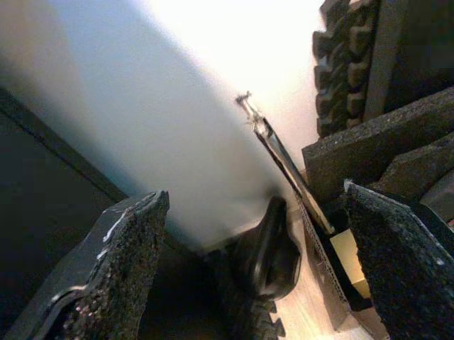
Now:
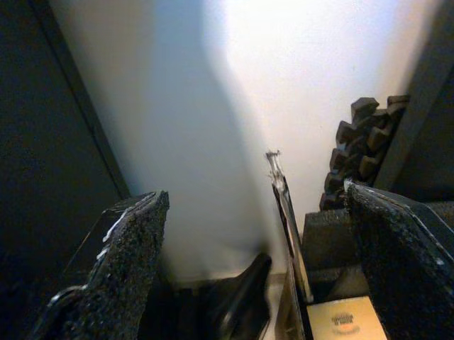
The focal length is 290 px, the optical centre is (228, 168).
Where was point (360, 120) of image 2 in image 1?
[335, 23]
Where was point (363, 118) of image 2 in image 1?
[338, 20]
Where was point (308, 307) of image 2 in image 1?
[331, 239]
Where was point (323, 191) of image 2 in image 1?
[317, 116]
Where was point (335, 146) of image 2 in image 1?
[316, 63]
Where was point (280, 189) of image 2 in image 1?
[264, 133]
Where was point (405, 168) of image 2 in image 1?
[398, 64]
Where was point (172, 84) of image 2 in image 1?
[111, 53]
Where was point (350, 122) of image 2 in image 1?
[324, 30]
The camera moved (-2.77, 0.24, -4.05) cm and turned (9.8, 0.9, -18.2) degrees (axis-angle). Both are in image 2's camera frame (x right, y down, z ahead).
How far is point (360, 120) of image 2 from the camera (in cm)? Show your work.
Match in image 1: (335, 23)
Lens distortion: small
Without the rotation = (335, 23) rotated by (-9.8, -0.9, 18.2) degrees = (354, 117)
Shift in x = 354 − 360 = -6 px, too small to triangulate
Estimated depth ≈ 43.3 cm
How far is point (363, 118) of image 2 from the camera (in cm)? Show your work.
Match in image 1: (338, 20)
Lens distortion: small
Without the rotation = (338, 20) rotated by (-9.8, -0.9, 18.2) degrees = (357, 115)
Shift in x = 357 − 363 = -6 px, too small to triangulate
Estimated depth ≈ 43.0 cm
